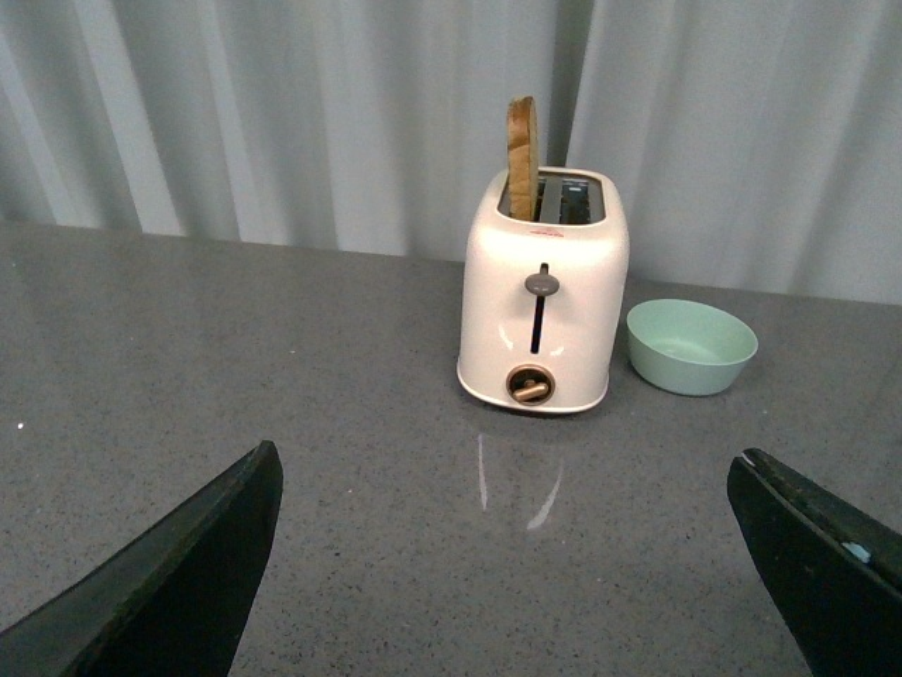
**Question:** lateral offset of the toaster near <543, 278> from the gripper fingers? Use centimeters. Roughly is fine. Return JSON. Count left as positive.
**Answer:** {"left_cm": -6}

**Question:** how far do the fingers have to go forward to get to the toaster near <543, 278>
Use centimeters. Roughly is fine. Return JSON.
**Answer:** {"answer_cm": 28}

